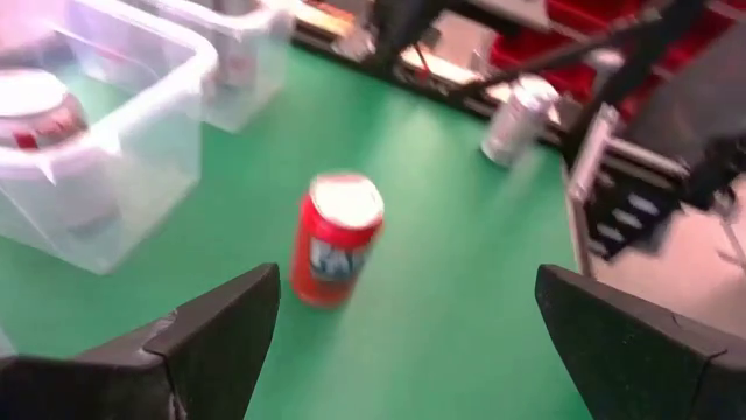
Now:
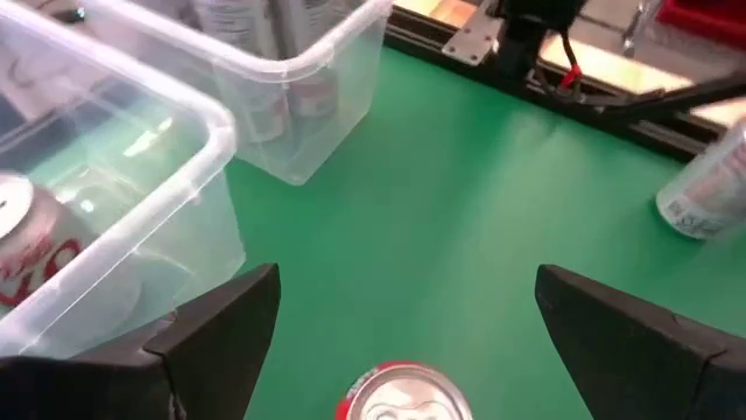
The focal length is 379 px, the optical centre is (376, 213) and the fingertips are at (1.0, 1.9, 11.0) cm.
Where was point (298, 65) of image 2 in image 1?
[246, 25]
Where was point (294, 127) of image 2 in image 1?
[224, 91]
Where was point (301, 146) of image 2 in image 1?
[232, 105]
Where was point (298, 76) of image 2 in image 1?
[246, 33]
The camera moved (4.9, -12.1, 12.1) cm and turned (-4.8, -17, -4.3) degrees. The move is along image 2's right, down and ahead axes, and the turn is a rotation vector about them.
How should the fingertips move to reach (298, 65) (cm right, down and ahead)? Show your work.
Match in image 1: (246, 25)
Lens distortion: small
With the camera's turn undone = (246, 25) rotated by (4.8, 17, 4.3) degrees = (375, -11)
Shift in x = 375 − 298 = 77 px
Pixels from centre = 375 − 376 = -1 px
Depth = (focal length × move right − pixels from centre × move ahead) / shift = (379 × 4.9 − (-1) × 12.1) / 77 = (1857.1 − (-12.1)) / 77 = 1869.2 / 77 = 24.3 cm
Right of the camera = (x − centre x) × depth / focal length = (298 − 376) × 24.3 / 379 = -5.0 cm
Down from the camera = (y − centre y) × depth / focal length = (65 − 213) × 24.3 / 379 = -9.5 cm
Offset = (right, down, depth) − fingertips = (-5.0, -9.5, 24.3) − (1.0, 1.9, 11.0) = (-6.0, -11.4, 13.3) cm
Is that point where the fingertips would close? no
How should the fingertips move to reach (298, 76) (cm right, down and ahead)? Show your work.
Match in image 1: (246, 33)
Lens distortion: small
With the camera's turn undone = (246, 33) rotated by (4.8, 17, 4.3) degrees = (375, -2)
Shift in y = -2 − 76 = -78 px
Pixels from centre = -2 − 213 = -215 px
Depth = (focal length × move down − pixels from centre × move ahead) / shift = (379 × (-12.1) − (-215) × 12.1) / (-78) = (-4585.9 − (-2601.5)) / (-78) = -1984.4 / (-78) = 25.4 cm
Right of the camera = (x − centre x) × depth / focal length = (298 − 376) × 25.4 / 379 = -5.2 cm
Down from the camera = (y − centre y) × depth / focal length = (76 − 213) × 25.4 / 379 = -9.2 cm
Offset = (right, down, depth) − fingertips = (-5.2, -9.2, 25.4) − (1.0, 1.9, 11.0) = (-6.2, -11.1, 14.4) cm
Is that point where the fingertips would close? no
